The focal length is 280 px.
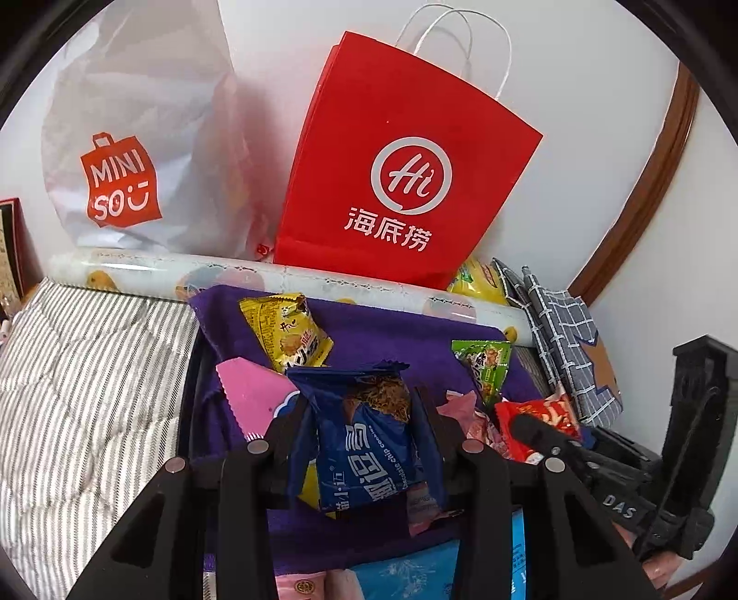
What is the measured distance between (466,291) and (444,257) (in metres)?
0.08

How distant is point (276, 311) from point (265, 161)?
0.23 metres

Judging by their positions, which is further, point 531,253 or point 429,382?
point 531,253

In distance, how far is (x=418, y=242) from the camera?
30.1 centimetres

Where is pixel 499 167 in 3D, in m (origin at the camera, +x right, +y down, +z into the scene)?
(0.142, -0.160, 0.240)

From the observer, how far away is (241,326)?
0.22 metres

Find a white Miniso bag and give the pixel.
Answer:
(129, 152)

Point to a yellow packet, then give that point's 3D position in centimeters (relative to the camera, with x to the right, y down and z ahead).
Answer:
[286, 332], at (-5.4, 0.8, 19.6)

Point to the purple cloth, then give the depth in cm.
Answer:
(383, 332), 28.1 cm

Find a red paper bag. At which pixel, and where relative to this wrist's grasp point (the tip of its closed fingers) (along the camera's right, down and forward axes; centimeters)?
[406,175], offset (4.2, -17.5, 11.7)

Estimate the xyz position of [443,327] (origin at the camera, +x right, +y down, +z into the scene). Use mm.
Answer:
(88, 7, 302)

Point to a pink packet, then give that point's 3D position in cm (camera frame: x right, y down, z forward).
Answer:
(254,396), at (-5.7, 4.0, 13.7)

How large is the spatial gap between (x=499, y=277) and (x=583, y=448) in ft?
1.27

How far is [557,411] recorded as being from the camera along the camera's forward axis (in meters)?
0.15

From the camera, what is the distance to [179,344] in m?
0.20

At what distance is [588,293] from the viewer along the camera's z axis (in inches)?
21.06

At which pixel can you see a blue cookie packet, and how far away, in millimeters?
(370, 443), 100 millimeters

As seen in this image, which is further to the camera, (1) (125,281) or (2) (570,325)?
(2) (570,325)

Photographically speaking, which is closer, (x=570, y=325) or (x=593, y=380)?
(x=593, y=380)

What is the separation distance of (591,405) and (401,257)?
1.192ft

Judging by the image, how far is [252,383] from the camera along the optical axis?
0.14 meters

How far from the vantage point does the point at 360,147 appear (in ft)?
0.73

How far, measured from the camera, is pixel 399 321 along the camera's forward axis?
0.28m
